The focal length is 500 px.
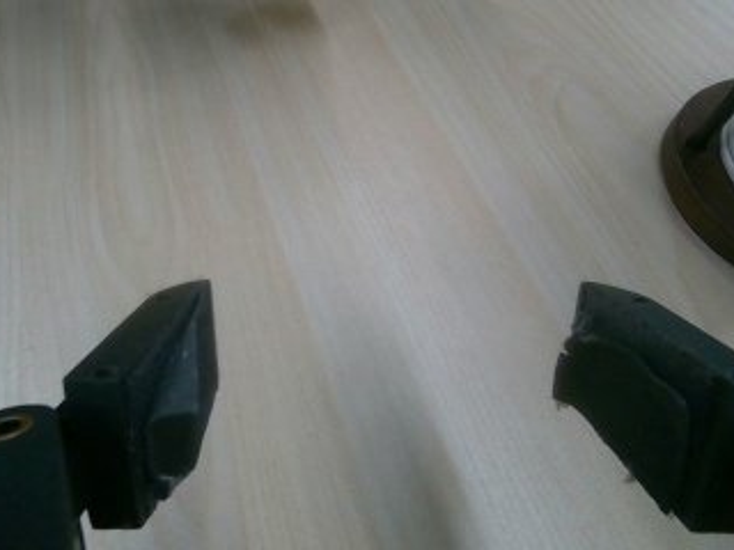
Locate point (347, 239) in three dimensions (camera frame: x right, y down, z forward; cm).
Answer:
(-0.7, -1.3, 18.6)

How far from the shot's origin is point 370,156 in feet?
0.675

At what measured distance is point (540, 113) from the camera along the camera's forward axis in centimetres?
22.3

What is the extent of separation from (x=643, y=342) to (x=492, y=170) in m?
0.136

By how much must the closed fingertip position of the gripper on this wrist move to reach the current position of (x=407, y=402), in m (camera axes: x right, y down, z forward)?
(0.009, 0.034, 0.045)

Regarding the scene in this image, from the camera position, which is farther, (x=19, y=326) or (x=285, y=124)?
(x=285, y=124)

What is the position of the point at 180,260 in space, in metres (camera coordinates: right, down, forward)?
(-0.068, -0.005, 0.177)

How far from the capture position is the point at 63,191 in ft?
0.617

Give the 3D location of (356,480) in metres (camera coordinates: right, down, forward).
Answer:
(-0.003, 0.060, 0.145)

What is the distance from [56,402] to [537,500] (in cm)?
14.8

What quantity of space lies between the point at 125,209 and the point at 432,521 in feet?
0.500

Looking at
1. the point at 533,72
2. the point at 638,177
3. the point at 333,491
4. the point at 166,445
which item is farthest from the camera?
the point at 533,72

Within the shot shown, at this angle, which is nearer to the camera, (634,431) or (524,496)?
(634,431)

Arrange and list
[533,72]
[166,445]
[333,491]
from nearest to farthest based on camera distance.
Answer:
[166,445] < [333,491] < [533,72]

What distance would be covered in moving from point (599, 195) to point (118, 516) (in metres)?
0.197

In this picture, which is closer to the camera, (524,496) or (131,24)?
(524,496)

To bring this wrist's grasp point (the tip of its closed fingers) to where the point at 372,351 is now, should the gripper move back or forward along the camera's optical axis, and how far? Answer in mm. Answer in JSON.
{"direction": "forward", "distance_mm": 52}

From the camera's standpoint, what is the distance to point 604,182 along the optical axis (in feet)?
0.677

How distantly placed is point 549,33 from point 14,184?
252 millimetres

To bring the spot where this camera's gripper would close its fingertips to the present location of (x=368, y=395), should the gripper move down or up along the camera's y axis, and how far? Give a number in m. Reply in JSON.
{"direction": "down", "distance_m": 0.032}

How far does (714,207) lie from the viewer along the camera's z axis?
0.189 meters

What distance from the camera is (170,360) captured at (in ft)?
0.253

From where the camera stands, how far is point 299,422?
6.00 inches

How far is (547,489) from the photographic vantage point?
148mm

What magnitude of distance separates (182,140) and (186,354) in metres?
0.148

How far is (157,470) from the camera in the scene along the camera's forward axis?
0.234 feet

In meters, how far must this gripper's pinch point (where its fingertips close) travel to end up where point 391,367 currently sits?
0.055
